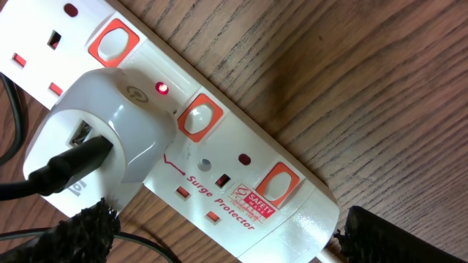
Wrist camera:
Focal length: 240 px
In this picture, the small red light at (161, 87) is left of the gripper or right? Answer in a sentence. For alignment with the small red light at (161, 87), the direction of travel is left.
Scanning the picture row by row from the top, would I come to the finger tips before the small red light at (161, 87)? No.
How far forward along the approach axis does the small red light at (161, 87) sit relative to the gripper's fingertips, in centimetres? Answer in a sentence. For the fingertips to be even with the small red light at (161, 87), the arm must advance 4.1 centimetres.
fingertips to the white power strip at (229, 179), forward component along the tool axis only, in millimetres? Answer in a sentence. Along the tool axis, the white power strip at (229, 179) sits beyond the tool tip by 31 millimetres.
